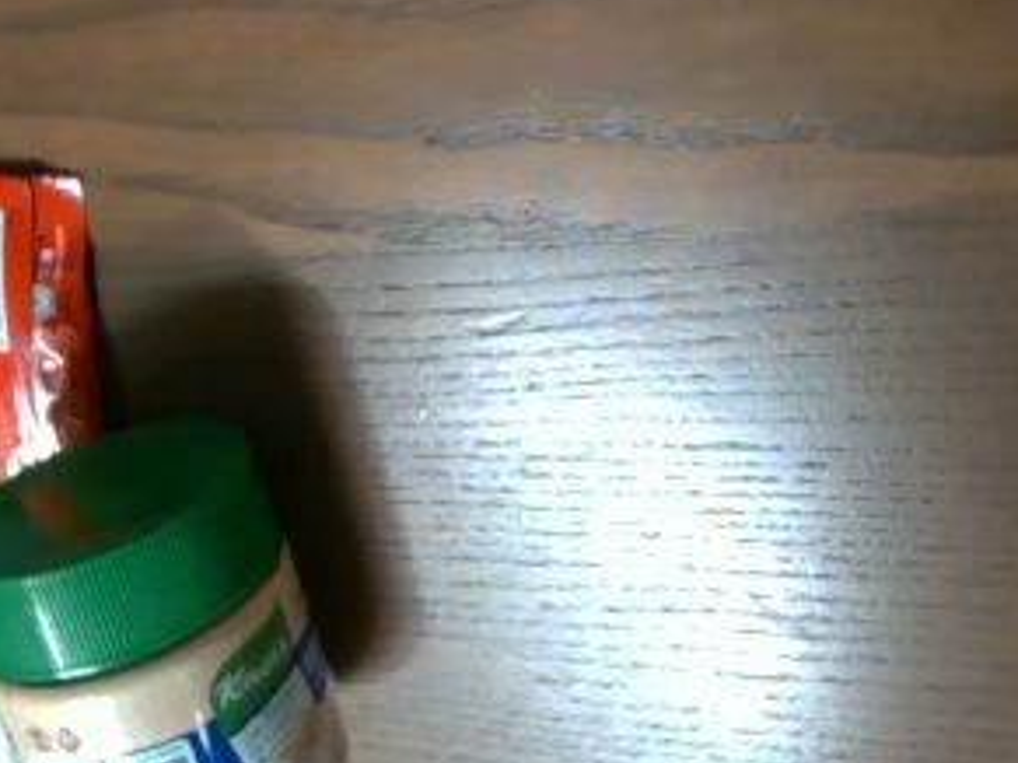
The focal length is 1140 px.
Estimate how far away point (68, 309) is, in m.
0.256
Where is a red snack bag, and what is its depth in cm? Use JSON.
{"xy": [15, 208], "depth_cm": 25.2}
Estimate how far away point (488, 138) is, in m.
0.221
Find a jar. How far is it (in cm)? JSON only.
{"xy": [117, 561], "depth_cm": 21.1}
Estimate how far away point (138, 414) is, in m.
0.268
